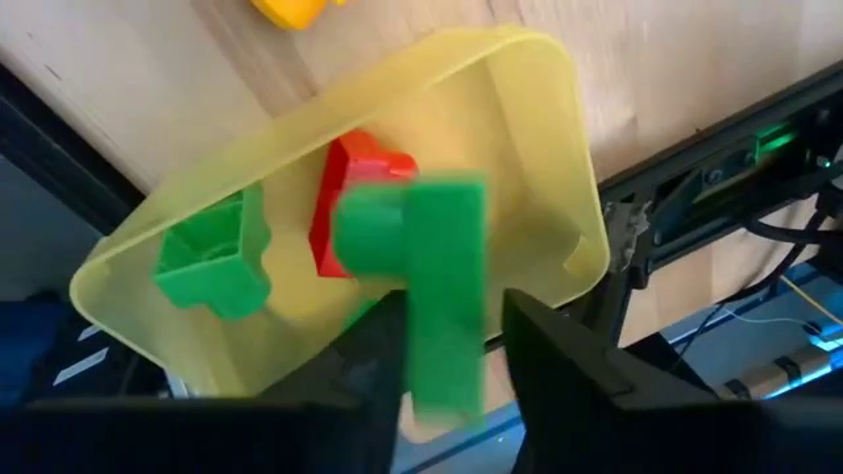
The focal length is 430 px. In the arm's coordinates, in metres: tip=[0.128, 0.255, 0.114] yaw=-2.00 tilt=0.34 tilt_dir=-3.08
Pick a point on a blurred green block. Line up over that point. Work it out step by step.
Blurred green block: at (430, 290)
Where the gripper would land: (461, 309)
Error right in the image ≈ -0.009 m
Error up in the image ≈ 0.009 m
Image right, in the arm's axes = (cos(yaw), sin(yaw)) = (cos(-2.00), sin(-2.00)) = (-0.416, -0.909)
Image up, in the arm's axes = (-sin(yaw), cos(yaw)) = (0.909, -0.416)
Move = error right * image right + error up * image up = -0.009 * (-0.416, -0.909) + 0.009 * (0.909, -0.416) = (0.012, 0.004) m
Target = tip + move = (0.128, 0.255) + (0.012, 0.004) = (0.140, 0.259) m
Distance to move = sqrt(0.012^2 + 0.004^2) = 0.013 m
Lined up before the move (within 0.02 m)? 0.013 < 0.02, so yes
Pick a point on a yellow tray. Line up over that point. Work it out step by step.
Yellow tray: at (527, 145)
Where the gripper would land: (461, 309)
Error right in the image ≈ 0.061 m
Error up in the image ≈ -0.012 m (as if seen from straight overhead; perspective puts the point's pixel above the landing spot)
Image right, in the arm's axes = (cos(yaw), sin(yaw)) = (cos(-2.00), sin(-2.00)) = (-0.416, -0.909)
Image up, in the arm's axes = (-sin(yaw), cos(yaw)) = (0.909, -0.416)
Move = error right * image right + error up * image up = 0.061 * (-0.416, -0.909) + (-0.012) * (0.909, -0.416) = (-0.036, -0.050) m
Target = tip + move = (0.128, 0.255) + (-0.036, -0.050) = (0.092, 0.205) m
Distance to move = sqrt((-0.036)^2 + (-0.050)^2) = 0.062 m
Lined up before the move (within 0.02 m)? 0.062 >= 0.02, so no
